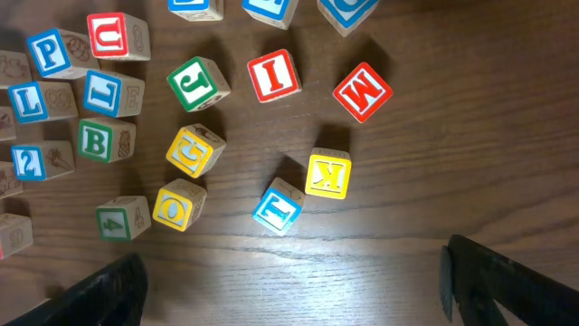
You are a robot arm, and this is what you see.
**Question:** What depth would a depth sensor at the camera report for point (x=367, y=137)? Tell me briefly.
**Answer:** Around 23.3 cm.

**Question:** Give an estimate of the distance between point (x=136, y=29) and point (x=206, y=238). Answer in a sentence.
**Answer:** It's about 18.5 cm.

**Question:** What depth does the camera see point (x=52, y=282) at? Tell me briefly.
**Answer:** Roughly 31.3 cm.

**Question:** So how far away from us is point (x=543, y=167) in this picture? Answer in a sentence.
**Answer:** The depth is 21.9 cm.

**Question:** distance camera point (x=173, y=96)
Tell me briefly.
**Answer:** 24.9 cm.

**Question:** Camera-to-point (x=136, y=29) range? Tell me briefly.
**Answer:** Roughly 22.3 cm.

